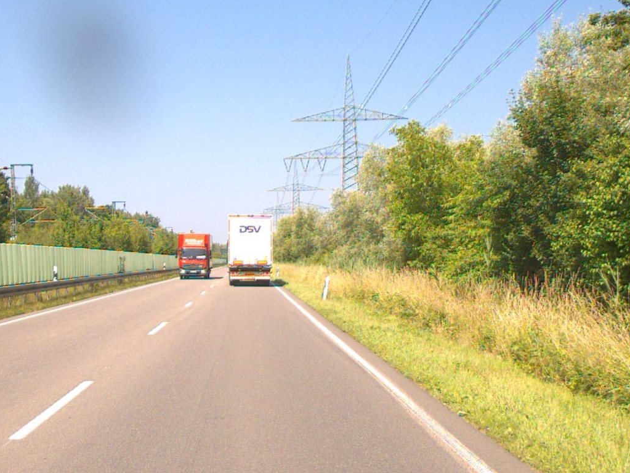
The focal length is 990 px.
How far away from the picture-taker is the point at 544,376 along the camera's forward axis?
13971 mm

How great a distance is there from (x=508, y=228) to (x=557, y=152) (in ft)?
12.6

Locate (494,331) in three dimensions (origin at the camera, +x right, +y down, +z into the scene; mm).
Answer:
(3098, 1561, 17309)

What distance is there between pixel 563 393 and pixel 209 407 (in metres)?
4.37

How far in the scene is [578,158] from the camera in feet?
73.3

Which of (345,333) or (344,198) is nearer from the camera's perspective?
(345,333)

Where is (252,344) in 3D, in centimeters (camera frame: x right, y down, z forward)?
(-115, 191, 1837)

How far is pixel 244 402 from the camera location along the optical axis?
1080 cm

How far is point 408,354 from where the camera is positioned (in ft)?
49.3

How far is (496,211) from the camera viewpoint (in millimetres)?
25693

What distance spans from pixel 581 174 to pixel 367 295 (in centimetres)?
1620

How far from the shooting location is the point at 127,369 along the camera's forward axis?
46.2 ft

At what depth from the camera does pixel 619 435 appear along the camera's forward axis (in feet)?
28.7

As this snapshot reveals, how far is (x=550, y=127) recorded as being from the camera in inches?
893

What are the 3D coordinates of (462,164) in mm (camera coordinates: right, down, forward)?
(6292, -2887, 42737)

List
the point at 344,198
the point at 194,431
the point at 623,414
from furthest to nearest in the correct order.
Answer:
1. the point at 344,198
2. the point at 623,414
3. the point at 194,431

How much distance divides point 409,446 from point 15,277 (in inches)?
970

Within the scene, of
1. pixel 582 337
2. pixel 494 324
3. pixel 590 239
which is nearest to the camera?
pixel 582 337

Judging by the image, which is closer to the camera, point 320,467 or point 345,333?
point 320,467

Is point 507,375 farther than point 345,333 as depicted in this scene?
No

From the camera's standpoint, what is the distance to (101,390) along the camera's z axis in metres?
11.7

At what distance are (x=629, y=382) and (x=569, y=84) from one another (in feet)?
57.1

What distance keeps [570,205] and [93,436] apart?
16568 mm
